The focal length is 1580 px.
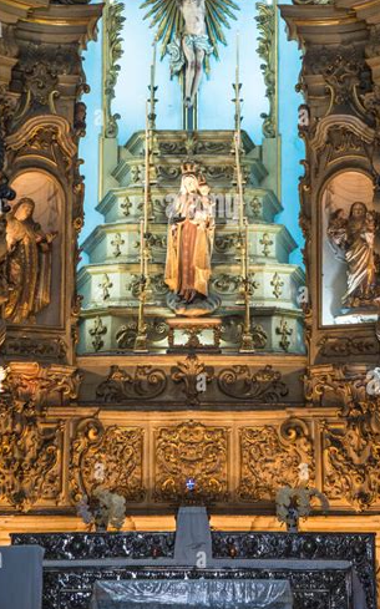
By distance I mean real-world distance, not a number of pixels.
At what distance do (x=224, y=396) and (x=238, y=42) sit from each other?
4.20 meters

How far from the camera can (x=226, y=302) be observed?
55.3 ft

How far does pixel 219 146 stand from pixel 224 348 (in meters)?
2.35

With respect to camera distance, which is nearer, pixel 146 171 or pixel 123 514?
pixel 123 514

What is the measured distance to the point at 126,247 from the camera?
17088 millimetres

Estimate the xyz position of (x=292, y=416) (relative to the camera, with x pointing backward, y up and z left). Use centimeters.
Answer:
(-1609, -114, -104)

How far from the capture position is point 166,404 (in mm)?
16341

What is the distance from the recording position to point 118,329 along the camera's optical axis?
16735 millimetres

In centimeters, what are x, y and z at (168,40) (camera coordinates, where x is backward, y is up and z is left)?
(-1789, 301, 24)

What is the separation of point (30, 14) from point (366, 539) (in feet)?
24.0

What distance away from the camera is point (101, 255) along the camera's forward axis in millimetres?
17282

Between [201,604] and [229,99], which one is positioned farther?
[229,99]

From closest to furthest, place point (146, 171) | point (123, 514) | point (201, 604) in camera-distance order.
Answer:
point (201, 604)
point (123, 514)
point (146, 171)

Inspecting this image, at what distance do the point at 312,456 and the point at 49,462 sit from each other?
2653 millimetres

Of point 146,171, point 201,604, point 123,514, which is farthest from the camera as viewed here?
point 146,171

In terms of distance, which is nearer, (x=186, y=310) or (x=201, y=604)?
(x=201, y=604)

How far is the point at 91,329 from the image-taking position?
1683cm

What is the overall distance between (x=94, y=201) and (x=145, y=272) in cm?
146

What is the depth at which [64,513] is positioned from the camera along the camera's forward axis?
51.9 feet

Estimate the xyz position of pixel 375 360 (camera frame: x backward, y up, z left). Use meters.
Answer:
(-16.00, -0.57, -1.88)

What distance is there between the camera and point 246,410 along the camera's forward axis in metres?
16.2

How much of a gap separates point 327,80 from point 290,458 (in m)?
4.03

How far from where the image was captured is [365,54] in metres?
16.5
